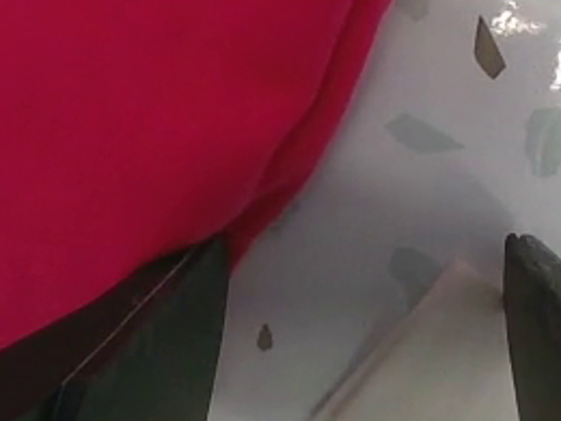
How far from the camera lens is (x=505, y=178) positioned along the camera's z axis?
5.86 inches

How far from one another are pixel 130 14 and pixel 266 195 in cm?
3.9

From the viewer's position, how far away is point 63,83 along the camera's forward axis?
0.146 m

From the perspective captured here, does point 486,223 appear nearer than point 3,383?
No

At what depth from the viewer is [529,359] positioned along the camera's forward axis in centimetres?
12.0

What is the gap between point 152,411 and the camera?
0.111 meters

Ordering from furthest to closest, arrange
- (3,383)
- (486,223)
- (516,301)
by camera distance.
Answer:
1. (486,223)
2. (516,301)
3. (3,383)

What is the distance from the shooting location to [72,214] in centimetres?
15.2

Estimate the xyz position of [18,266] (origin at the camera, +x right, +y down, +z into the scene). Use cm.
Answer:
(-4.5, 0.9, 15.7)

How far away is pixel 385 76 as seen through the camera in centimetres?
14.7

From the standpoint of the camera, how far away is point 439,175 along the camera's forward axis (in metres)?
0.151

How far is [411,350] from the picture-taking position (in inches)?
6.33

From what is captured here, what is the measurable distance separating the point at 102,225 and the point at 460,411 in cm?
7.5

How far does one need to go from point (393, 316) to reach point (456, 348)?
0.013 metres

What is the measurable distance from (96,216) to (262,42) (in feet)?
0.138

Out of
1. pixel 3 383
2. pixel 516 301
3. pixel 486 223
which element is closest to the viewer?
pixel 3 383

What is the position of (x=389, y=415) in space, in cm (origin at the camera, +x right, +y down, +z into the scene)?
(2.1, 3.9, 16.5)

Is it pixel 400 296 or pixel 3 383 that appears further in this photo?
pixel 400 296

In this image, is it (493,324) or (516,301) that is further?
(493,324)

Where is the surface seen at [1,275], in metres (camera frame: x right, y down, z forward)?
(-0.048, 0.011, 0.158)

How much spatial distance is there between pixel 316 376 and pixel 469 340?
0.098 ft

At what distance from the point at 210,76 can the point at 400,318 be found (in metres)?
0.057

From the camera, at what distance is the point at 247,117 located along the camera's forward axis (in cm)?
14.2
